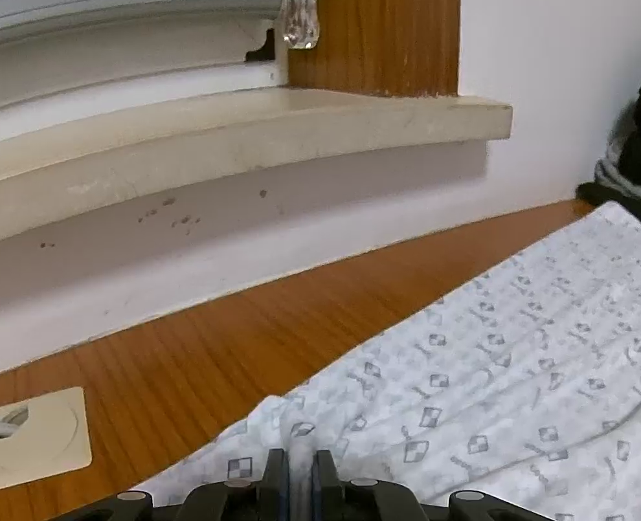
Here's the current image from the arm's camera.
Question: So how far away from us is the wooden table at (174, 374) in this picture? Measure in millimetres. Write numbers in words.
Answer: two hundred twenty-nine millimetres

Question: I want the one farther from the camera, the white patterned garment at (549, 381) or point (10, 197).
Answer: the white patterned garment at (549, 381)

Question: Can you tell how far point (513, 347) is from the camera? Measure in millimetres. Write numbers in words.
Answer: two hundred thirty-five millimetres

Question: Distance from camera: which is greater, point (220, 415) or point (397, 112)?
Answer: point (397, 112)

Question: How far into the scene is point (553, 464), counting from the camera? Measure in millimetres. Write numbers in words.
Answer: one hundred fifty-nine millimetres

